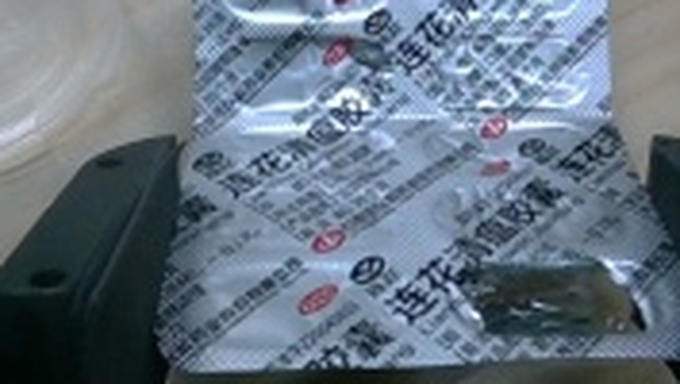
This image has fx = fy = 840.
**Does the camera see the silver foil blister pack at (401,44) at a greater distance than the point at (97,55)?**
Nope.

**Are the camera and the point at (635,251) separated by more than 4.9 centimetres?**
Yep.

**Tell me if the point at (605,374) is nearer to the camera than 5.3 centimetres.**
Nope.

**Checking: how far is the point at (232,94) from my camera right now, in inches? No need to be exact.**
4

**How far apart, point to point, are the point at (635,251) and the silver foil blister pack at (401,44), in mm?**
34

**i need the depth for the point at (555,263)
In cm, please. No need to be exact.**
8

